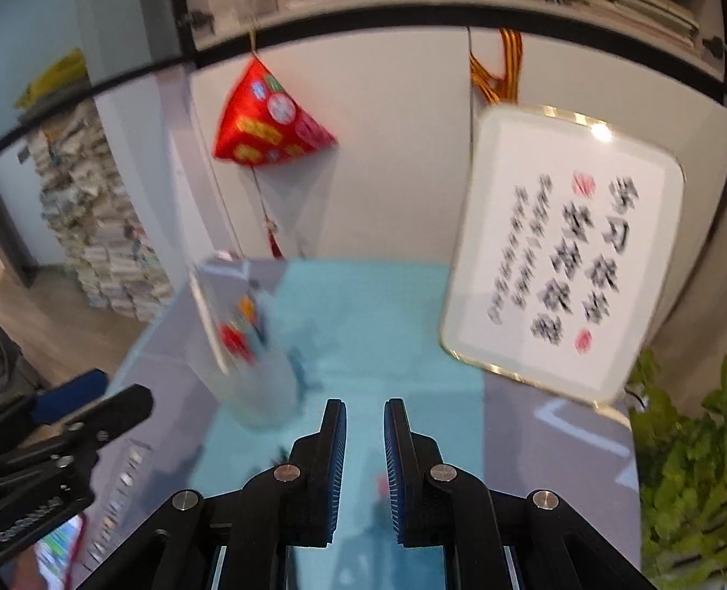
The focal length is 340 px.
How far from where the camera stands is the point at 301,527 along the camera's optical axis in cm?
6.0

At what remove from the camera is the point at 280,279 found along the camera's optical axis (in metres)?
0.440

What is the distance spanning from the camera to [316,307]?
392 millimetres

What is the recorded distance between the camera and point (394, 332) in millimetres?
350

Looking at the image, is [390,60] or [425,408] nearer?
[425,408]

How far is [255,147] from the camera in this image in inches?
17.53

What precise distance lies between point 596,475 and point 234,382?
0.305m

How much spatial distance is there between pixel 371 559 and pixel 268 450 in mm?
130

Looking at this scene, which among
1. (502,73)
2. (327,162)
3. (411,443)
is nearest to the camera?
(411,443)

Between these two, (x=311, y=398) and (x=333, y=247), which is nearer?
(x=311, y=398)

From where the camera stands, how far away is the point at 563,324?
0.826 ft

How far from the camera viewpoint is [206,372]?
0.724ft

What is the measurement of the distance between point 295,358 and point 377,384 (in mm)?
92

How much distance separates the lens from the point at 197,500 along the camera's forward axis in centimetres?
6.0

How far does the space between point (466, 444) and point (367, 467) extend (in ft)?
0.275

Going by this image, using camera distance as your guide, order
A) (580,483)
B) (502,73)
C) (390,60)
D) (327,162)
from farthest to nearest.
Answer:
(327,162) > (390,60) > (502,73) > (580,483)

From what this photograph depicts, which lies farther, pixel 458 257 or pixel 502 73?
pixel 502 73

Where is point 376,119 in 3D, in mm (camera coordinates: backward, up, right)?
(-502, 293, 20)

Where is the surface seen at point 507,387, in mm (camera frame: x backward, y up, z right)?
(-281, -84, 134)

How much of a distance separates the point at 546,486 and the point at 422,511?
8.71 inches

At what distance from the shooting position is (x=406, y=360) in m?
0.321

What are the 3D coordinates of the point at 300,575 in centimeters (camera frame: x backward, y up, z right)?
(-17.8, -20.3, -4.8)

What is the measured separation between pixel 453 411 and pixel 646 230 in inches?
9.09
